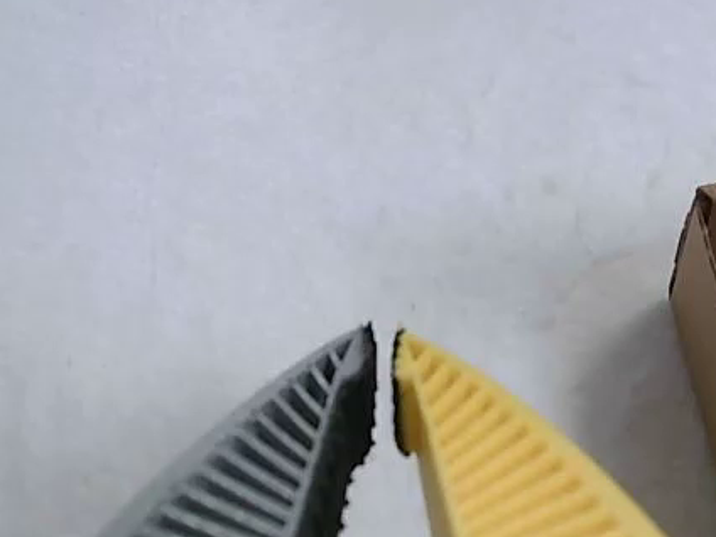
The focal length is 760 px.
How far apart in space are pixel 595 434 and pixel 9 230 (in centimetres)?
22.9

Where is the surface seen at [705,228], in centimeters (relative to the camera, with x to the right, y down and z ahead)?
(8.0, -0.9, 17.1)

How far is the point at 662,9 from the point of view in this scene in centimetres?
28.6

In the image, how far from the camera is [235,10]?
0.35m

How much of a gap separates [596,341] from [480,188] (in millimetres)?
70

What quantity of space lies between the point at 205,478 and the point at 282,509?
0.036ft

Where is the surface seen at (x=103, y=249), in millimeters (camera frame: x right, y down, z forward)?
(-92, -7, 288)

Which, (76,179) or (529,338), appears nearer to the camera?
(529,338)

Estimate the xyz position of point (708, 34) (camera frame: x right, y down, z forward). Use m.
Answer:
(0.131, -0.088, 0.273)

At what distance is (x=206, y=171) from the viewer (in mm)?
298

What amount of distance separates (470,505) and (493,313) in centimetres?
14.2

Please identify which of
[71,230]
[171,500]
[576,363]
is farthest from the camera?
[71,230]

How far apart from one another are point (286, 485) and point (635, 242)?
0.17 meters

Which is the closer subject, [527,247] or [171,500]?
[171,500]

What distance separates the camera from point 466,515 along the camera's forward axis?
0.10 m

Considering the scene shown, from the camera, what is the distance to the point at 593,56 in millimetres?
281

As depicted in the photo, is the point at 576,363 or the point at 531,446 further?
the point at 576,363

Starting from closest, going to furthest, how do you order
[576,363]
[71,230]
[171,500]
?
[171,500], [576,363], [71,230]

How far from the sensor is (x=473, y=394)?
11.8 centimetres

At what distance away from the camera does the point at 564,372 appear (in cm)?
22.0

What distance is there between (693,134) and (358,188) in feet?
0.39

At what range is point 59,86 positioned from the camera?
34.9 cm

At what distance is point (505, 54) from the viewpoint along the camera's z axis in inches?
11.54
